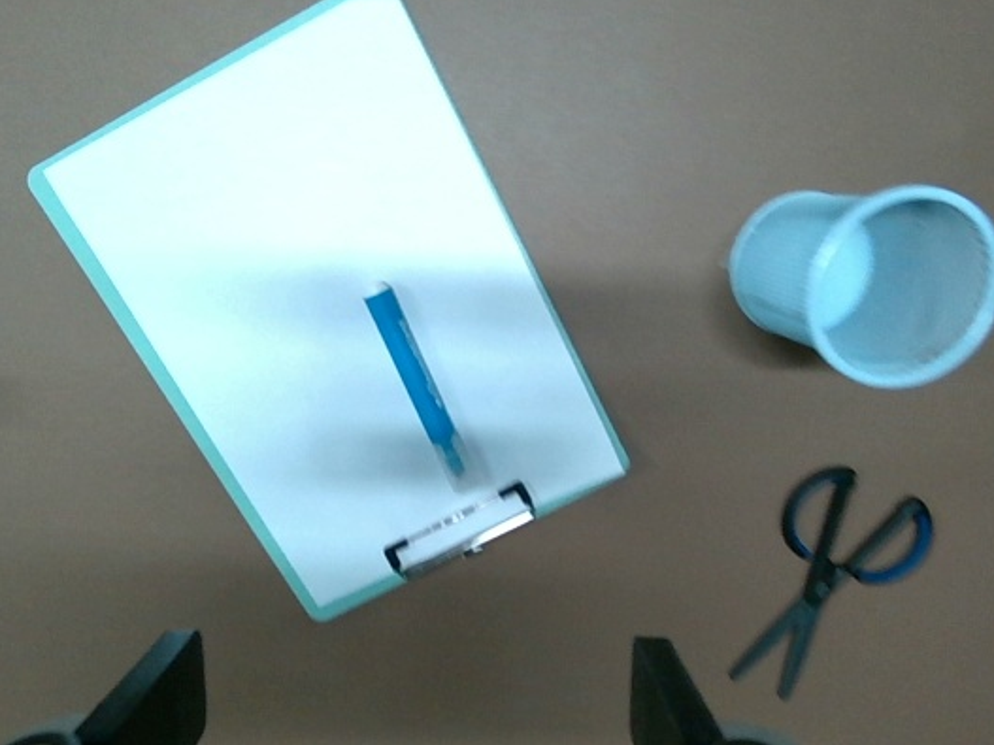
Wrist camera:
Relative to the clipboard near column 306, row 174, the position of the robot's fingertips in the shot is lower.
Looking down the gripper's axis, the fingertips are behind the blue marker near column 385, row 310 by 0.25 meters.
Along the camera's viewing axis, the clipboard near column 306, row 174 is 0.40 meters out.
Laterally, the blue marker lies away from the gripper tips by 0.03 meters to the left.
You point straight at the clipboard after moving 0.08 meters to the left and 0.15 meters up.
